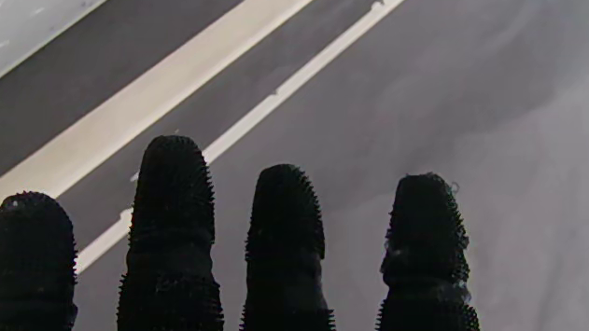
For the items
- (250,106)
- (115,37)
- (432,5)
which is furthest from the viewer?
(432,5)

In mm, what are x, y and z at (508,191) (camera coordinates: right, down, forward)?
(243, 30, 590)

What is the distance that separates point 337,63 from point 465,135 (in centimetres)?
17.0

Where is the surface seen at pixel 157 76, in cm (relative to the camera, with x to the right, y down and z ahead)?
(-12.3, -7.9, 45.4)

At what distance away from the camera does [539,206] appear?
60.4 cm

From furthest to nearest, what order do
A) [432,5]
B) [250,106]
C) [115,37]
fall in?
[432,5] > [250,106] > [115,37]

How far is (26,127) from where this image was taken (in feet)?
1.339

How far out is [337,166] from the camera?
51.7 cm

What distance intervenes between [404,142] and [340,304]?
18.2cm

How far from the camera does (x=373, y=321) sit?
51.5 cm

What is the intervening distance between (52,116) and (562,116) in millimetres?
566

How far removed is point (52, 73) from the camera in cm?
42.0

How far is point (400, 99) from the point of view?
0.551 m

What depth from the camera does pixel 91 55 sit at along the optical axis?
17.05 inches

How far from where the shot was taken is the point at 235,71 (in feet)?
1.587

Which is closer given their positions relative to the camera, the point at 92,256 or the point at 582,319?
the point at 92,256

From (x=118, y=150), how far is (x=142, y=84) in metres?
0.063

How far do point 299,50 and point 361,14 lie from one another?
3.33 inches

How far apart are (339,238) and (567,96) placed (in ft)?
1.151

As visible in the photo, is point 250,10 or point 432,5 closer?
point 250,10

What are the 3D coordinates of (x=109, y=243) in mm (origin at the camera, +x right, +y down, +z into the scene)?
(-157, 67, 427)

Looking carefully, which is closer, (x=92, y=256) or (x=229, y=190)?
(x=92, y=256)

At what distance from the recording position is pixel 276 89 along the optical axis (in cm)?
49.8
